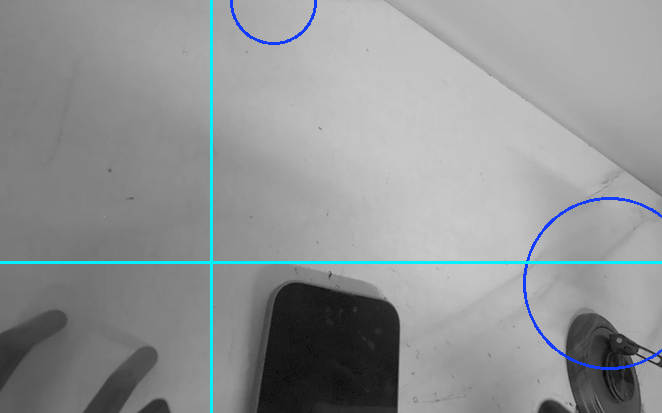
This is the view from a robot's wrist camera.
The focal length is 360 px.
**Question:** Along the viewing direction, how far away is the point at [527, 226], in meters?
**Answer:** Approximately 0.290 m

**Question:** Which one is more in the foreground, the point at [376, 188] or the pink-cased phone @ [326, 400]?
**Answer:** The pink-cased phone @ [326, 400]

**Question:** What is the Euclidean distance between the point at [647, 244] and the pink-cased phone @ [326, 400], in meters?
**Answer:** Approximately 0.452 m

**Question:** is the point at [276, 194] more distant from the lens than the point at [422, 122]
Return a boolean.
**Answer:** False

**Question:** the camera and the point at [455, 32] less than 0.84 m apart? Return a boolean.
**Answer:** True

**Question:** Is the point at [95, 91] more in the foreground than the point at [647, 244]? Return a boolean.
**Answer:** True

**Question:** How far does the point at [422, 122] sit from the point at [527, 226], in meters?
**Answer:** Approximately 0.125 m

